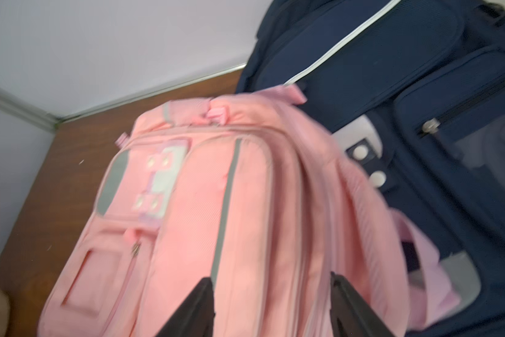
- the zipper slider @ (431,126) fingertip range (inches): 9.7
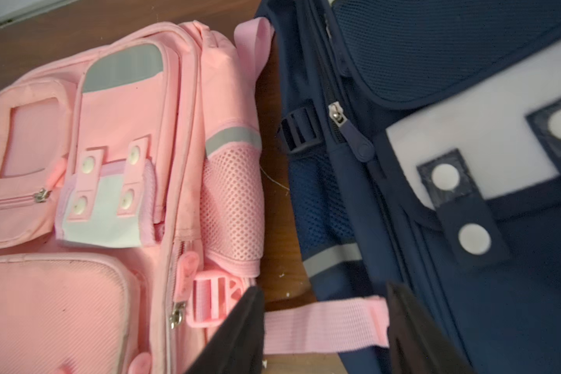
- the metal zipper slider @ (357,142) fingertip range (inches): 4.4
